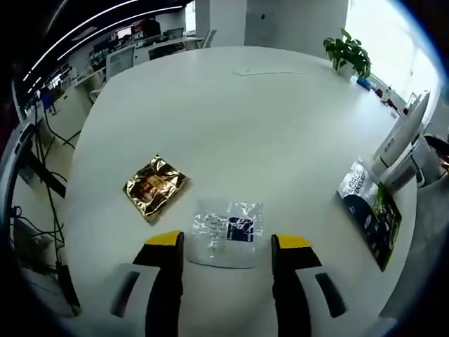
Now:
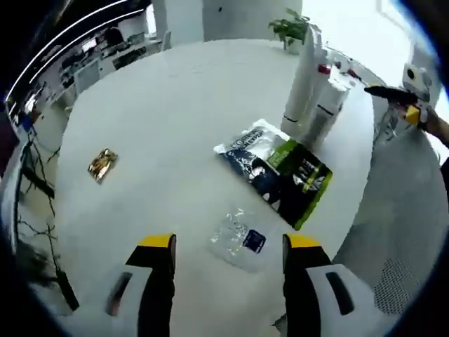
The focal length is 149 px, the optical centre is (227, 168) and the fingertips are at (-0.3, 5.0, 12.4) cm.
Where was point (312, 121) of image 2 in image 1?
[402, 171]
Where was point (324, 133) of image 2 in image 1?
[406, 183]
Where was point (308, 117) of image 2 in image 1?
[399, 166]
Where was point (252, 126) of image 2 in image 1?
[354, 165]
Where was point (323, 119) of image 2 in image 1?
[412, 172]
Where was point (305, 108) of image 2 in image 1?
[399, 157]
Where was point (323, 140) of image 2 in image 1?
[402, 187]
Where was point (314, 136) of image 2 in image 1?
[399, 184]
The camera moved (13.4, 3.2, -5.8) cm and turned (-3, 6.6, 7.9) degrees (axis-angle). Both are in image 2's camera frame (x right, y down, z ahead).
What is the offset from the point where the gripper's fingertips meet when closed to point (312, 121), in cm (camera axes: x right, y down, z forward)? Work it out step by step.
Match in image 1: (402, 171)
Lens distortion: too large to triangulate
Estimated depth ≈ 19.0 cm
Right of the camera ≈ 12.8 cm
Down from the camera ≈ -7.0 cm
Offset = (right, down, depth) - fingertips = (12.8, -7.0, 19.0) - (-0.3, 5.0, 12.4) = (13.1, -12.0, 6.6) cm
Would closing now pinch that exact spot? no
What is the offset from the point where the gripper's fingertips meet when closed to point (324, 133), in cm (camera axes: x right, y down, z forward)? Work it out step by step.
Match in image 1: (406, 183)
Lens distortion: too large to triangulate
Estimated depth ≈ 19.0 cm
Right of the camera ≈ 15.0 cm
Down from the camera ≈ -5.3 cm
Offset = (right, down, depth) - fingertips = (15.0, -5.3, 19.0) - (-0.3, 5.0, 12.4) = (15.3, -10.3, 6.6) cm
Would closing now pinch that exact spot? no
